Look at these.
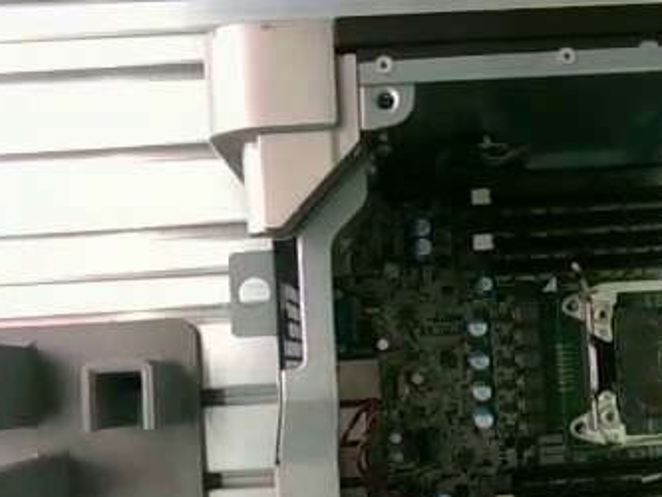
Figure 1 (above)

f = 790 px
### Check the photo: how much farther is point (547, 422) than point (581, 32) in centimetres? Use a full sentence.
From the viewpoint, point (547, 422) is farther than point (581, 32) by approximately 12.9 centimetres.

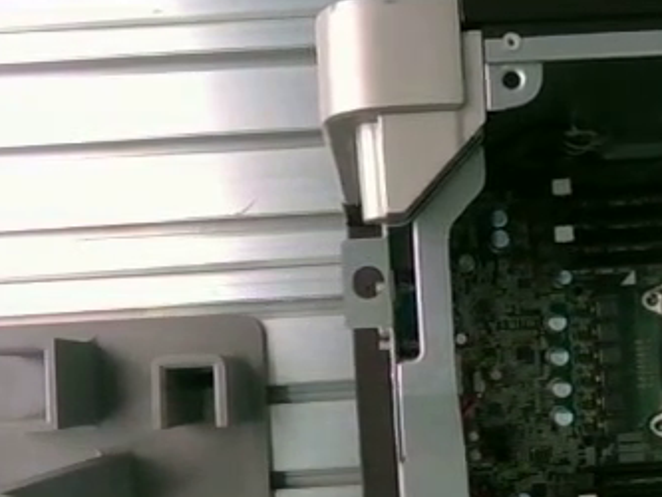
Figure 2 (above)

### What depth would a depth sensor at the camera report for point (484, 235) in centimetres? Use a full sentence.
The camera is separated from point (484, 235) by 34.9 centimetres.

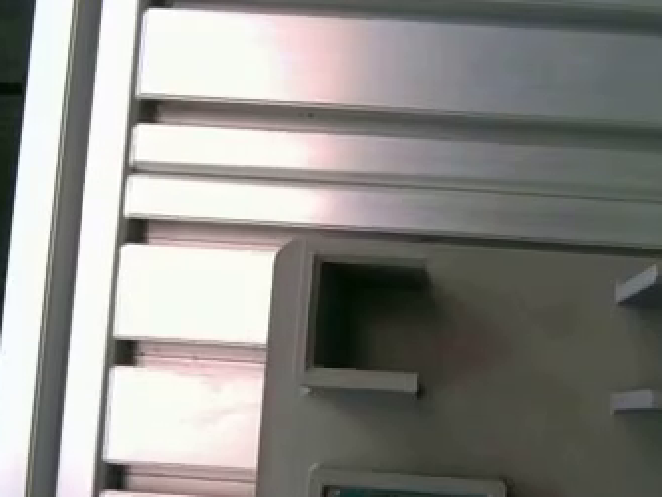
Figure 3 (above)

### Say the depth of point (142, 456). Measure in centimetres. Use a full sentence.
Point (142, 456) is at a depth of 25.2 centimetres.

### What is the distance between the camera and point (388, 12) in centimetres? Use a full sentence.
Measured from the camera, point (388, 12) is 27.5 centimetres away.

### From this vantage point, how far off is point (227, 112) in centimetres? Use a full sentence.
The depth of point (227, 112) is 27.2 centimetres.

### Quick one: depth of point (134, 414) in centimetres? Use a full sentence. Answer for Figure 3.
Relative to the camera, point (134, 414) sits at a depth of 25.4 centimetres.

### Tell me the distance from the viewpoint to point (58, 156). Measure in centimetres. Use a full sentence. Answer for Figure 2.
The camera's distance to point (58, 156) comes out to 38.9 centimetres.

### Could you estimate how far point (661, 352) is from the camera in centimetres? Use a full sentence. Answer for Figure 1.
In camera coordinates, point (661, 352) has a depth of 34.5 centimetres.

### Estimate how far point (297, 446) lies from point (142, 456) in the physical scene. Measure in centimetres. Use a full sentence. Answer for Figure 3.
The real-world distance between point (142, 456) and point (297, 446) is approximately 5.2 centimetres.

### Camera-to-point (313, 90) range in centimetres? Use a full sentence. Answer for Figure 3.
Measured from the camera, point (313, 90) is 26.8 centimetres away.

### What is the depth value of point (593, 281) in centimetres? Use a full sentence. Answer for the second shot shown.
Point (593, 281) sits 34.3 centimetres from the camera.

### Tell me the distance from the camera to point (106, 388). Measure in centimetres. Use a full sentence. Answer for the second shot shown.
Along the camera's viewing axis, point (106, 388) is 36.7 centimetres out.

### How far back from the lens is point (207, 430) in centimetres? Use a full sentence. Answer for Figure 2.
Looking through the camera, point (207, 430) is about 36.0 centimetres away.

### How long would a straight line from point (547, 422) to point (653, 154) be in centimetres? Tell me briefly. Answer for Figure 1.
Straight-line distance, point (547, 422) to point (653, 154): 12.8 centimetres.

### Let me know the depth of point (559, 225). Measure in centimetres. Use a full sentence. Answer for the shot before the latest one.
The camera's distance to point (559, 225) comes out to 34.4 centimetres.

